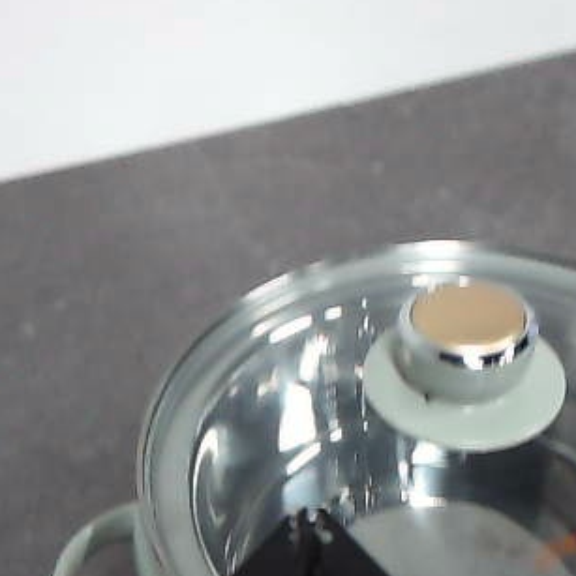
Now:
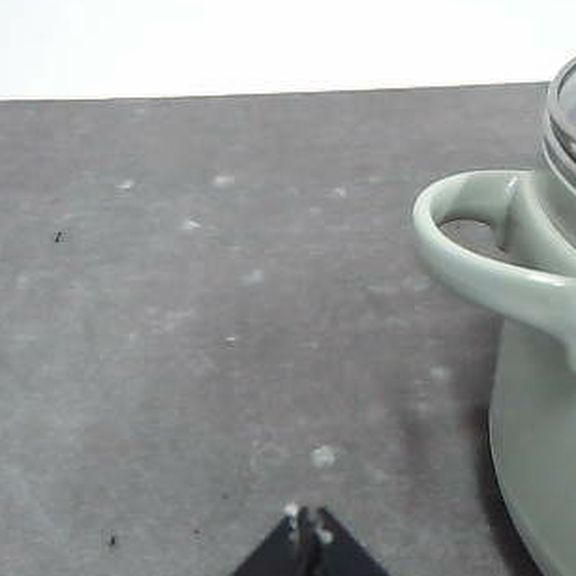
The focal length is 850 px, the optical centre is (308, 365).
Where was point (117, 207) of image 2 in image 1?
out of view
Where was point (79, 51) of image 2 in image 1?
out of view
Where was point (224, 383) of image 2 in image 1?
out of view
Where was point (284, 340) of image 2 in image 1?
[0, 540]
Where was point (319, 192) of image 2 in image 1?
[9, 335]
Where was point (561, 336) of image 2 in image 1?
out of view
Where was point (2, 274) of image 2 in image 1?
out of view
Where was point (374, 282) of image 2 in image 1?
[72, 446]
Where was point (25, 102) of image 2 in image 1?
out of view
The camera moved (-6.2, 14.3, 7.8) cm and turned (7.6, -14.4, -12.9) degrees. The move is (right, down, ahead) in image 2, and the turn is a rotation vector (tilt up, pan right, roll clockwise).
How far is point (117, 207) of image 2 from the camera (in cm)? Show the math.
Match in image 1: out of view, so can't triangulate
Estimated depth ≈ 54.0 cm
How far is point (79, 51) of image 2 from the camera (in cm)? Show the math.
Match in image 1: out of view, so can't triangulate
Estimated depth ≈ 72.0 cm
